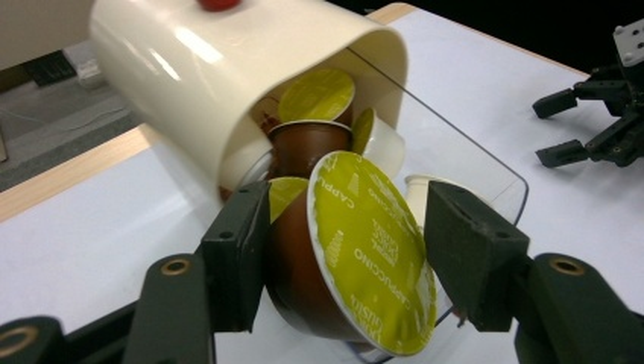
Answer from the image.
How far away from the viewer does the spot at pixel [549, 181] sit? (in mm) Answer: 347 millimeters
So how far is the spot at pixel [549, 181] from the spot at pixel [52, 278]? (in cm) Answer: 50.3 centimeters
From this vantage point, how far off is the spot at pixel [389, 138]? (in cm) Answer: 19.5 centimeters
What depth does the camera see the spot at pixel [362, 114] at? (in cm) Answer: 21.4 centimeters
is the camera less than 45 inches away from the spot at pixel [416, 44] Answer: Yes
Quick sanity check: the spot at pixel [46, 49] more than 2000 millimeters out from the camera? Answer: No
